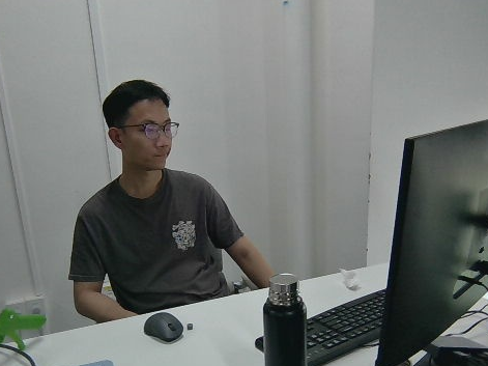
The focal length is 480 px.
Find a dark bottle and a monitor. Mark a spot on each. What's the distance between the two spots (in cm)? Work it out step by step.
Dark bottle: pixel (284, 313), depth ≈ 74.7 cm
Monitor: pixel (463, 173), depth ≈ 65.9 cm
Gap across the image ≈ 31.2 cm
Depth gap = 74.7 − 65.9 = 8.8 cm
Distance = √(gap across the image² + depth gap²) = √(31.2² + 8.8²) = 32.4 cm
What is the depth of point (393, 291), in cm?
61.1
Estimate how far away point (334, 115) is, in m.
2.103
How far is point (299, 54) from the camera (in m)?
2.086
